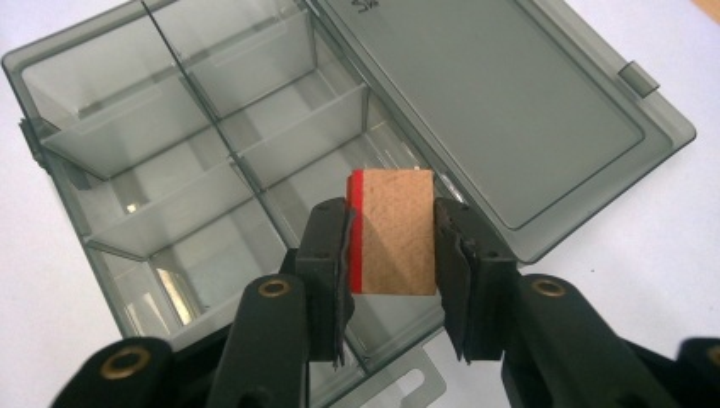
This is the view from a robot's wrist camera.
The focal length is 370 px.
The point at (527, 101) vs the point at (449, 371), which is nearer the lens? point at (449, 371)
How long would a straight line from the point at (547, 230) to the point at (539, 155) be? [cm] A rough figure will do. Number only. 4
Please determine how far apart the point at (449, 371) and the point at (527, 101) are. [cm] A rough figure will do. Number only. 14
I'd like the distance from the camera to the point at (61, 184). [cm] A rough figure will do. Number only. 15
